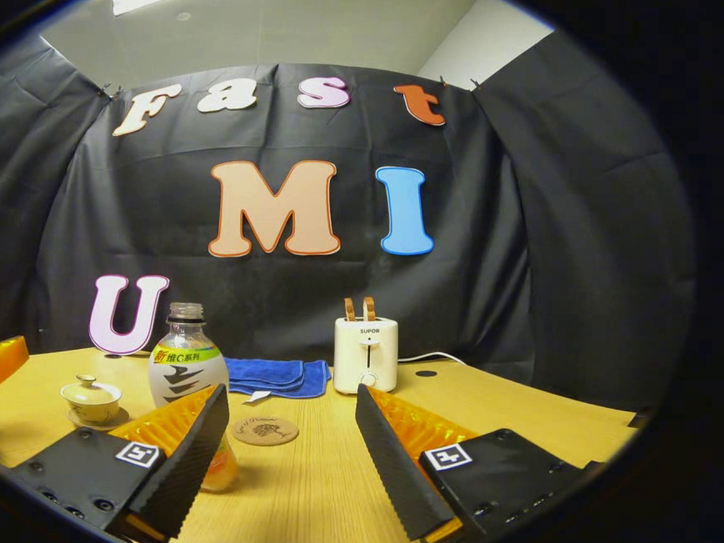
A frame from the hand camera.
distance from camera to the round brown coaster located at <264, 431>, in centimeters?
26.3 cm
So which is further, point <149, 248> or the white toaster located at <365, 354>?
Point <149, 248>
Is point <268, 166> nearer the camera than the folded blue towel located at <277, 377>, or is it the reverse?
The folded blue towel located at <277, 377>
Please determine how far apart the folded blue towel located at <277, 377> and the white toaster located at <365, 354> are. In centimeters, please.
18.6 cm
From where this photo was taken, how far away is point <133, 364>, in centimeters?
42.1 cm
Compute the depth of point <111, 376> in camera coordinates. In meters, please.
0.305 m
